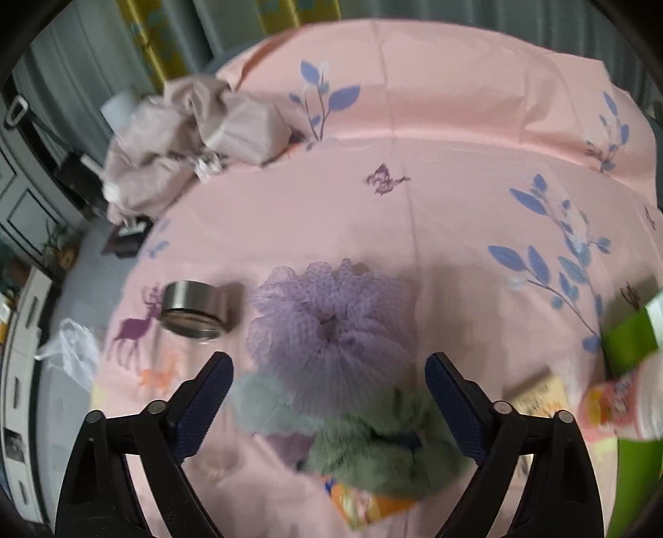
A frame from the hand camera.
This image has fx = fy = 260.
measured depth of the spot at (373, 370) - 5.3 inches
estimated depth of the spot at (236, 188) - 13.0 inches
direct distance the green scrunchie at (373, 455)–the spot at (446, 240) - 7.7 inches
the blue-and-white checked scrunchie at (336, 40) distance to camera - not found
